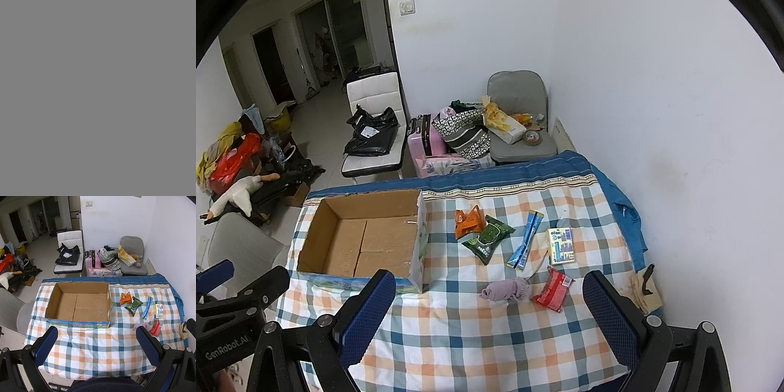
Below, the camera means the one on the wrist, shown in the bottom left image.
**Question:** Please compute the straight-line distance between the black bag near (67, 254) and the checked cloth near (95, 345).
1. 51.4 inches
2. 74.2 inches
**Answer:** 1

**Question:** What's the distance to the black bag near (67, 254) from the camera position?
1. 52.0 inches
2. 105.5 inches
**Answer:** 1

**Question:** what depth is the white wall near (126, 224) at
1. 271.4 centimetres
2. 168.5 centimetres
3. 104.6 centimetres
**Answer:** 3

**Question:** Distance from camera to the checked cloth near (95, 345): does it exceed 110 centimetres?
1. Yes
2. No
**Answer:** 2

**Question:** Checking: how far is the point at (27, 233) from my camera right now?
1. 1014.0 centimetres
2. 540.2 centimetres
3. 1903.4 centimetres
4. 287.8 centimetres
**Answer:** 4

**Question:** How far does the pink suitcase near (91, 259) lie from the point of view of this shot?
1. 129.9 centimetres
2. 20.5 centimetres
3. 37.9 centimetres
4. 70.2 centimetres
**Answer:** 1

